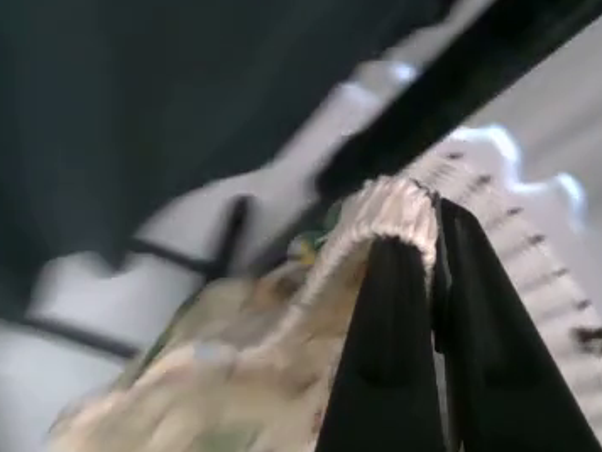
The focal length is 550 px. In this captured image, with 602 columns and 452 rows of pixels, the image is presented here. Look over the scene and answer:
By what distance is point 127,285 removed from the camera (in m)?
0.77

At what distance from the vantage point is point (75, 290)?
741mm

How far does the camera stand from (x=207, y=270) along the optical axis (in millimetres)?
819

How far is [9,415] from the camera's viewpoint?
2.201 ft

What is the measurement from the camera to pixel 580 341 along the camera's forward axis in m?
0.47

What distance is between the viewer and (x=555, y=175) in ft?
3.56

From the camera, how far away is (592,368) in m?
0.46

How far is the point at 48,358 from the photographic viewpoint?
70.5 cm
